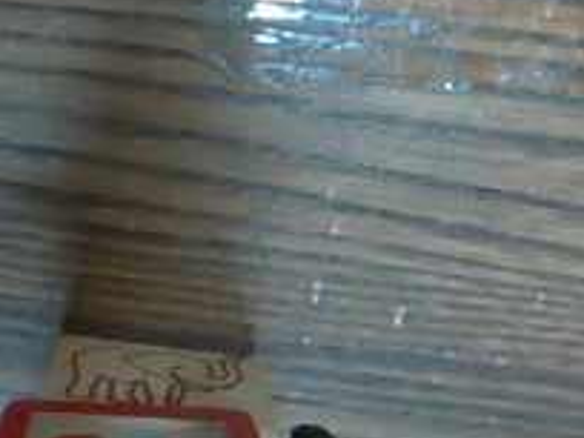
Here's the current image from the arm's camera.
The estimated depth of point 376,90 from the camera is 14.2 centimeters.
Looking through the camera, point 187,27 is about 13.6 centimeters away.
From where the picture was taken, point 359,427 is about 15.1 centimeters away.
